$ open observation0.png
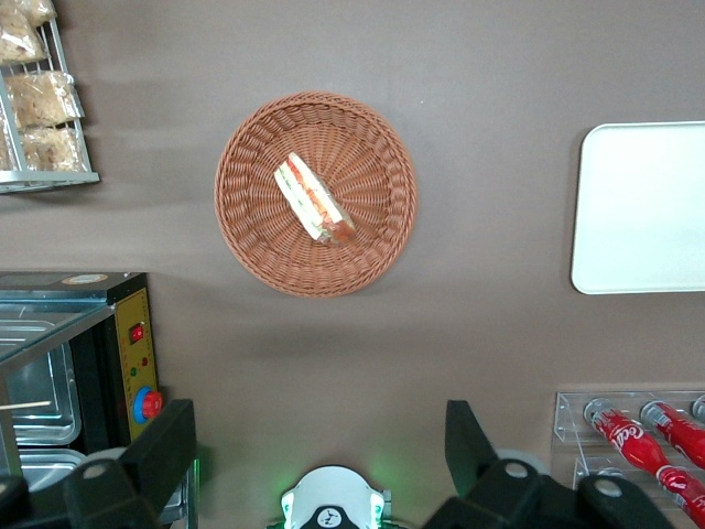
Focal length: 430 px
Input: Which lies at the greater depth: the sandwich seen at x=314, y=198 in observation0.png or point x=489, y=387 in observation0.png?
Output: point x=489, y=387 in observation0.png
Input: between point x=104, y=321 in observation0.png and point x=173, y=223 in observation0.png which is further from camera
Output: point x=173, y=223 in observation0.png
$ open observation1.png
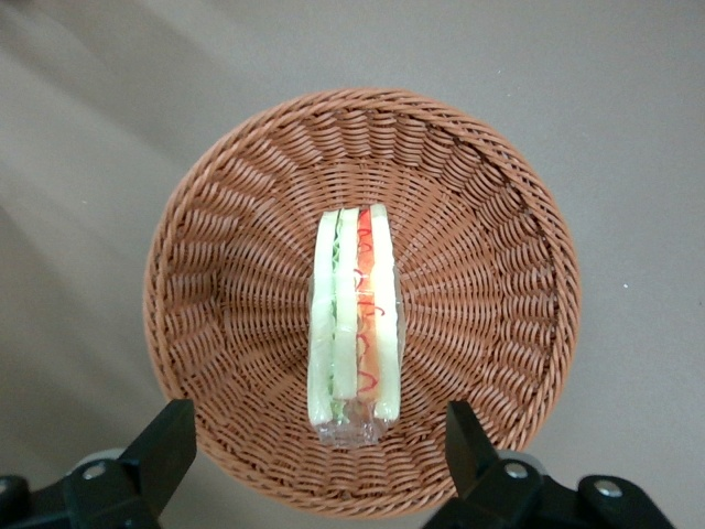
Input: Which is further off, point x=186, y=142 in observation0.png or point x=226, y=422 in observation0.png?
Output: point x=226, y=422 in observation0.png
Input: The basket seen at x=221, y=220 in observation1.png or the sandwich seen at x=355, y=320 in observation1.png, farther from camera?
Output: the basket
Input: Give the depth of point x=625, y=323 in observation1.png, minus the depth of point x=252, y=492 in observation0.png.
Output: -44.5cm
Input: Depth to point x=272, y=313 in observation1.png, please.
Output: approximately 32.7cm
